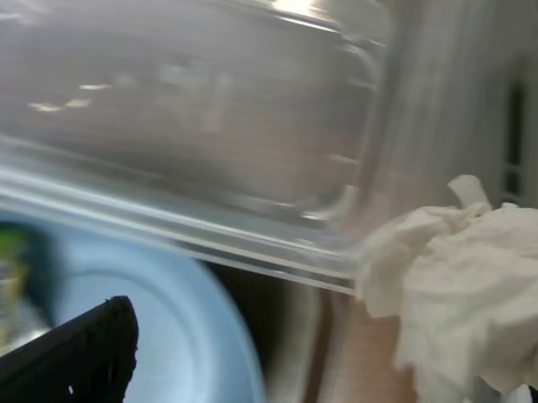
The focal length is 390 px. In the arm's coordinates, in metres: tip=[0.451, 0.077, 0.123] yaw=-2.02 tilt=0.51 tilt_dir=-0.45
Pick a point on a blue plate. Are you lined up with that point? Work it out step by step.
Blue plate: pixel (198, 366)
Where the gripper would land: (318, 268)
Offset right in the image ≈ -0.067 m
Offset up in the image ≈ -0.054 m
Image right, in the arm's axes = (cos(yaw), sin(yaw)) = (cos(-2.02), sin(-2.02)) = (-0.434, -0.901)
Image up, in the arm's axes = (-sin(yaw), cos(yaw)) = (0.901, -0.434)
Move = offset right · image right + offset up · image up = -0.067 · (-0.434, -0.901) + (-0.054) · (0.901, -0.434) = (-0.020, 0.084) m
New position = tip + move = (0.451, 0.077) + (-0.020, 0.084) = (0.431, 0.161) m
Distance to move = √((-0.020)² + 0.084²) = 0.086 m
Lined up (within 0.02 m)? 0.086 ≥ 0.02, so no
